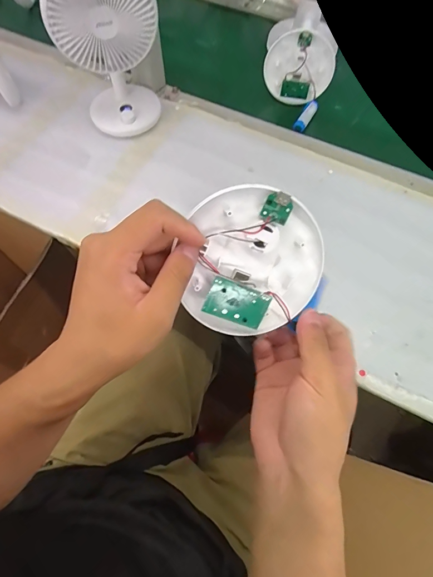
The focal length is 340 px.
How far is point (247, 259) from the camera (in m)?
0.240
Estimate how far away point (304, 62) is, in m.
0.546
